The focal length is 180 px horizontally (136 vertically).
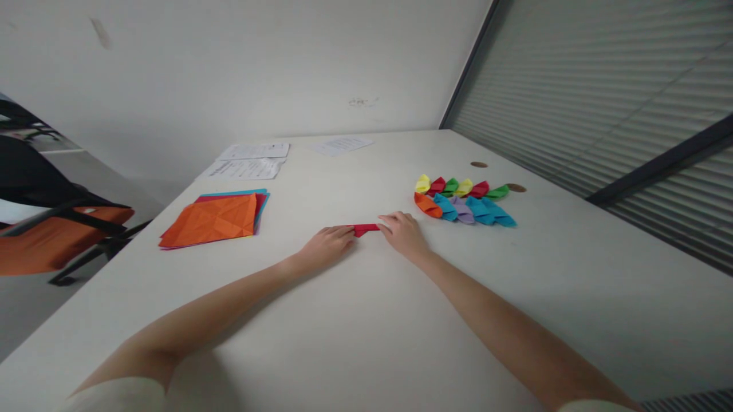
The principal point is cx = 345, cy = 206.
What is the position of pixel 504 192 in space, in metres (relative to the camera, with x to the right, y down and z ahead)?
(0.447, -0.052, 0.510)

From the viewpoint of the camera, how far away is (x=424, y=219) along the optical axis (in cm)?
45.0

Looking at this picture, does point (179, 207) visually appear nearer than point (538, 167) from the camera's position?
Yes

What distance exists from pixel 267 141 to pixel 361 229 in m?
0.81

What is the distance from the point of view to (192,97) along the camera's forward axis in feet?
2.84

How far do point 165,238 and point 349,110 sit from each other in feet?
3.32

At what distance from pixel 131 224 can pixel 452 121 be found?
1896 millimetres

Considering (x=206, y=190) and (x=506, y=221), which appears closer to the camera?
(x=506, y=221)

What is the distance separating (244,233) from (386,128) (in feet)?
3.21

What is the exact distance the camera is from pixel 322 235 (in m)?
0.37

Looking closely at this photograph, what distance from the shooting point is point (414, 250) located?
1.128ft

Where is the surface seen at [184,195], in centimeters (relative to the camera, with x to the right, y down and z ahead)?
(-49.5, -4.3, 55.9)

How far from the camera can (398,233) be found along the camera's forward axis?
36.1cm

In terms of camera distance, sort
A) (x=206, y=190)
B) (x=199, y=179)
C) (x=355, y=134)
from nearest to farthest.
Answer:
(x=206, y=190) → (x=199, y=179) → (x=355, y=134)

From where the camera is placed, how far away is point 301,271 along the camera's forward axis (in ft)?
1.04

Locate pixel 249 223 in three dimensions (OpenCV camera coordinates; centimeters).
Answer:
(-23.6, 5.5, 44.7)

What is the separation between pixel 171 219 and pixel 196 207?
2.52 inches

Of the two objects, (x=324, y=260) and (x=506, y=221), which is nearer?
(x=324, y=260)

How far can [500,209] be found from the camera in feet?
1.48

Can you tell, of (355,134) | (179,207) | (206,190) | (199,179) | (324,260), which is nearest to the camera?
(324,260)

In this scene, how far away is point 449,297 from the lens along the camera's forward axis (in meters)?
0.29

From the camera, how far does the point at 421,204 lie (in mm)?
484

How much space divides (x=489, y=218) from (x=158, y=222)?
2.709 feet
